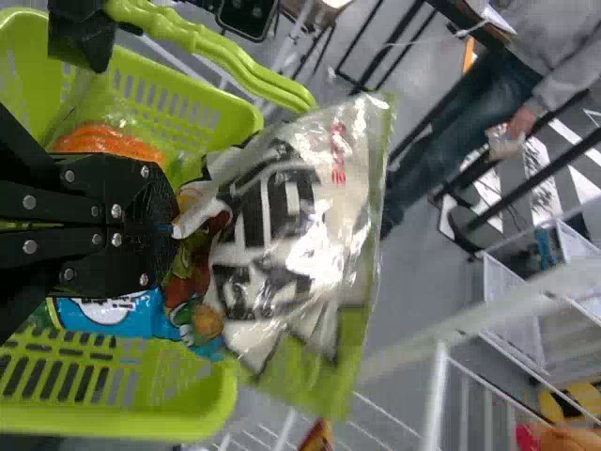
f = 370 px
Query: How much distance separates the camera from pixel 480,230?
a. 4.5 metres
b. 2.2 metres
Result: b
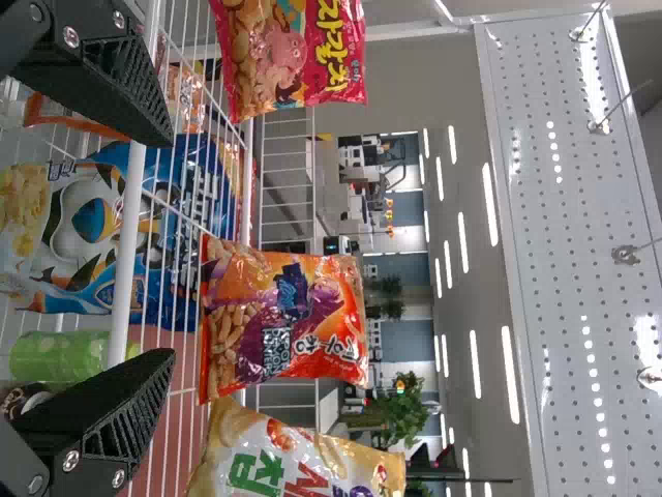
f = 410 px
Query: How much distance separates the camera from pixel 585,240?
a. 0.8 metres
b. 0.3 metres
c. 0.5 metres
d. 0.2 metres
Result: c
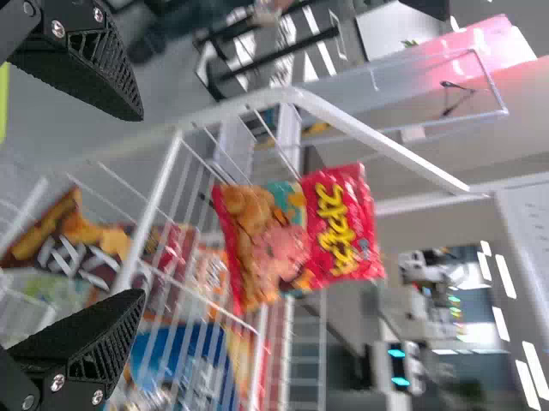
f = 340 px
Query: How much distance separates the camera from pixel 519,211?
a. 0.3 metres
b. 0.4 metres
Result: b
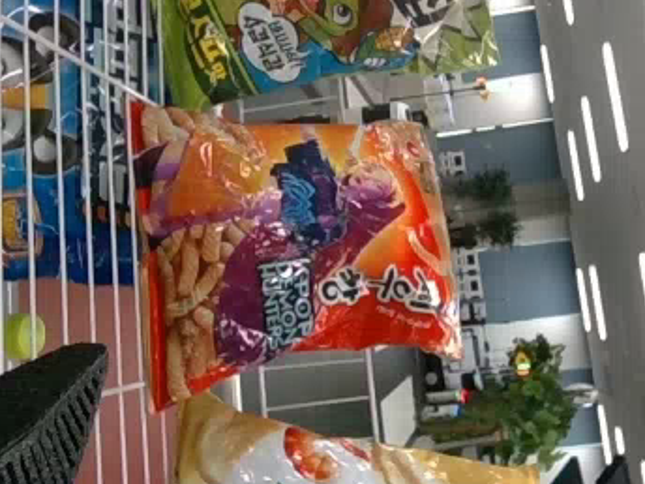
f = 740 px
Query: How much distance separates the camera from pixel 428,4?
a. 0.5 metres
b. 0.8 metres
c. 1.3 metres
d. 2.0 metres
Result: a
